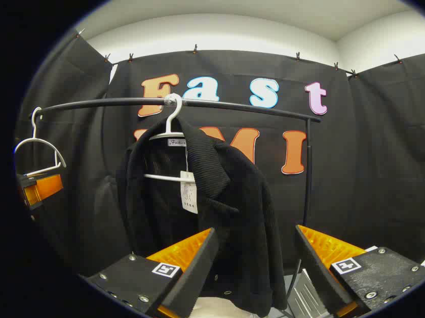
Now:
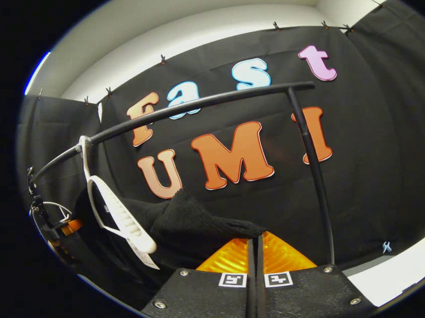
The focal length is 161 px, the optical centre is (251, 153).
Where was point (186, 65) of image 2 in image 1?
[214, 63]
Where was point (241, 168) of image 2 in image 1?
hidden
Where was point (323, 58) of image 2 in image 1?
[321, 96]
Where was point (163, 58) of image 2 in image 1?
[195, 48]
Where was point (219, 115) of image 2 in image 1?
[227, 115]
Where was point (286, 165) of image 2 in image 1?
[267, 169]
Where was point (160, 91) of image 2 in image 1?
[182, 76]
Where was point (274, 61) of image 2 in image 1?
[285, 86]
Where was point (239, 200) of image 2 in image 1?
hidden
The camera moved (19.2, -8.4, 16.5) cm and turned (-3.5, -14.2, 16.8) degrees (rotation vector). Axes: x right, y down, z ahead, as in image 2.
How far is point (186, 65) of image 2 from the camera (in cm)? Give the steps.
Match in image 1: (214, 63)
Lens distortion: too large to triangulate
Depth by eye: about 88.6 cm
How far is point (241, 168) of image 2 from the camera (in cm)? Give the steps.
Match in image 1: hidden, so can't triangulate
Depth by eye: about 83.4 cm
